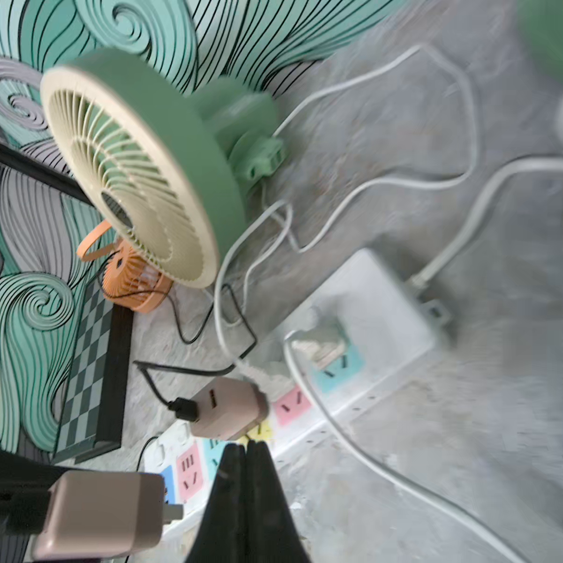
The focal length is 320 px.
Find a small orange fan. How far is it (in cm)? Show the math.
Position in the image: (130, 276)
Endpoints: (84, 239), (157, 305)
Apparent size = sqrt((157 - 84)^2 + (305 - 239)^2) = 98 px
Actual size: about 13.7 cm
Distance from the camera = focal length * actual size / apparent size = 320 * 13.7 / 98 = 44.7 cm
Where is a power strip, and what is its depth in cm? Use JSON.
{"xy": [392, 327], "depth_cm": 19.8}
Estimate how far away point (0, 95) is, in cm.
55.3
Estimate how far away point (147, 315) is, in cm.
52.2
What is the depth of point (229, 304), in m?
0.374
